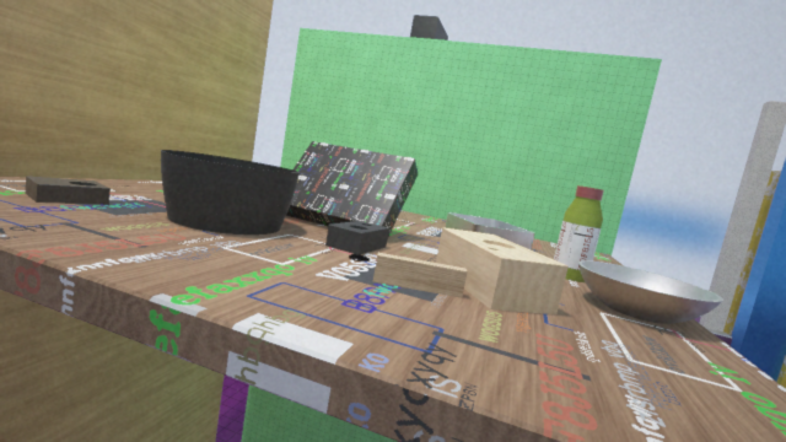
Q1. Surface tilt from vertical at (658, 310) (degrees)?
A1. 41 degrees

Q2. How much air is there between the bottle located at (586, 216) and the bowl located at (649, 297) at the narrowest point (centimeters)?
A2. 3.5 centimetres

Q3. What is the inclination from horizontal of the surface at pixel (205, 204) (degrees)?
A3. 78 degrees

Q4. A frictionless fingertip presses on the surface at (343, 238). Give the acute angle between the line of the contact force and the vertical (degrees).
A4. 90 degrees

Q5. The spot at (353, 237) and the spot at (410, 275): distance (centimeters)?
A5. 10.7 centimetres

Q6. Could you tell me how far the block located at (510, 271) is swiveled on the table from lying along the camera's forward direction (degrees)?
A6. 17 degrees

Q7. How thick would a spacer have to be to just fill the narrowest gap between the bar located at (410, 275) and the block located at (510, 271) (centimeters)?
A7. 1.1 centimetres

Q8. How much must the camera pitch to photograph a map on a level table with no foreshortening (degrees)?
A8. 82 degrees

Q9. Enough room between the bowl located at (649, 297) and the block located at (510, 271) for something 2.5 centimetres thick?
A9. yes

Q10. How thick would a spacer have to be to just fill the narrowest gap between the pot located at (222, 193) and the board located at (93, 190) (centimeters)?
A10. 5.8 centimetres

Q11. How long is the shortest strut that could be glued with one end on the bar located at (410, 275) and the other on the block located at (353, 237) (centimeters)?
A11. 7.6 centimetres

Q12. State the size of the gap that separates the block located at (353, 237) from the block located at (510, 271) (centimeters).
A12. 7.0 centimetres

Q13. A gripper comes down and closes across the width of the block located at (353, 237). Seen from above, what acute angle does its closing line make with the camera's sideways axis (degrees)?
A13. 22 degrees

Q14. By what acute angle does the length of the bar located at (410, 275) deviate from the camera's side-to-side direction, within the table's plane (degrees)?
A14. 2 degrees

